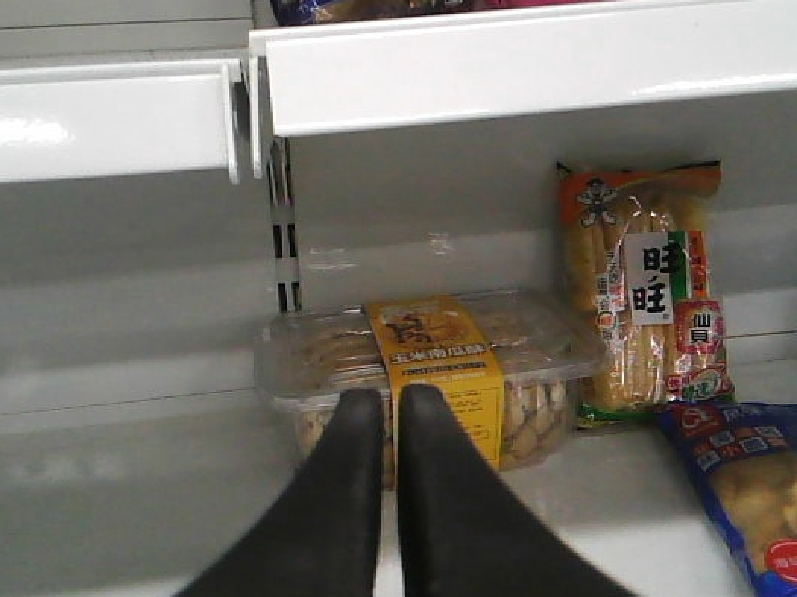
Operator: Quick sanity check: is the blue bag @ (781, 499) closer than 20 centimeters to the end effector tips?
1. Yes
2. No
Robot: 2
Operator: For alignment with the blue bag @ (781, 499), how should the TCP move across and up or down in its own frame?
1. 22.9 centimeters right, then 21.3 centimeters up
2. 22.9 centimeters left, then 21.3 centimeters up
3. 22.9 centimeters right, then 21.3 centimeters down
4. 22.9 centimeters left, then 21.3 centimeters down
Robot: 3
